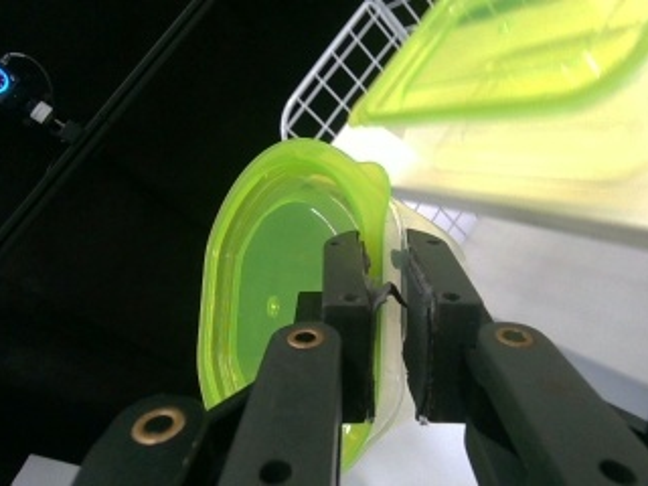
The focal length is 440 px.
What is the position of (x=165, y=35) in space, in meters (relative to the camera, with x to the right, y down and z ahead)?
(-0.384, -0.503, 1.078)

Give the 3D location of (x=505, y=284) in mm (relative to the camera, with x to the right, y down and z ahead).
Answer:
(166, 38, 396)

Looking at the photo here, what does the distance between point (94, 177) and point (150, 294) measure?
1.159 ft

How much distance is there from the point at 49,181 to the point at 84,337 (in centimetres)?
42.8

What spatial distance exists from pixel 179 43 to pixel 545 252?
103.2cm

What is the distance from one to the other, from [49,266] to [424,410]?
124.6 centimetres

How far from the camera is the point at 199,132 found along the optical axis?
1204 mm

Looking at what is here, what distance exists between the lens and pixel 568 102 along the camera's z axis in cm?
12.7

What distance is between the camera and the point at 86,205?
3.674 ft

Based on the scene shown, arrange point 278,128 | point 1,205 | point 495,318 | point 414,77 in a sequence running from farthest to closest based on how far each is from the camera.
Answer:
1. point 278,128
2. point 1,205
3. point 495,318
4. point 414,77

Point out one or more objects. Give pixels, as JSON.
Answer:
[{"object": "lid", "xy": [543, 69]}]

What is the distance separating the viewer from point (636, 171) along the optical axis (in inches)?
5.97

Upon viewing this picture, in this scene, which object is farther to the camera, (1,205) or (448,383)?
(1,205)

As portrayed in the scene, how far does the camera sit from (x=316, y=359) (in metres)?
0.070

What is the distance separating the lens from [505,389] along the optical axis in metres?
0.061

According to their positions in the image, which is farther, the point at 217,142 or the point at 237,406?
the point at 217,142

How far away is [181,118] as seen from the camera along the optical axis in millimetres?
1169

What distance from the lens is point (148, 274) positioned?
1247mm
